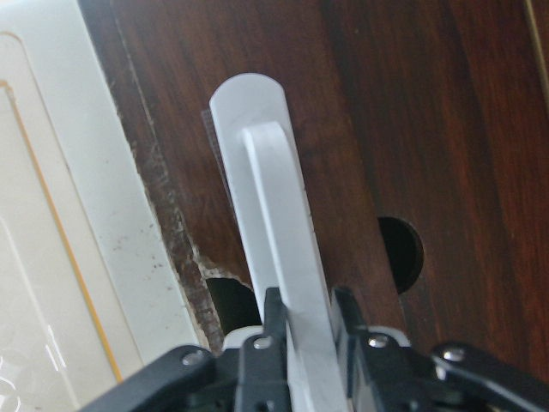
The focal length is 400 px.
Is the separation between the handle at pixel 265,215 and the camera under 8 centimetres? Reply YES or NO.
NO

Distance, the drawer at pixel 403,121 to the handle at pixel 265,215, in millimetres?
approximately 89 millimetres

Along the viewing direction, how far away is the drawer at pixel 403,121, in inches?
approximately 7.3 inches

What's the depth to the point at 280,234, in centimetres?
approximately 13.6 centimetres

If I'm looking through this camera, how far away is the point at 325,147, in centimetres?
approximately 18.0 centimetres

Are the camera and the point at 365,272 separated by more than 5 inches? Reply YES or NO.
YES

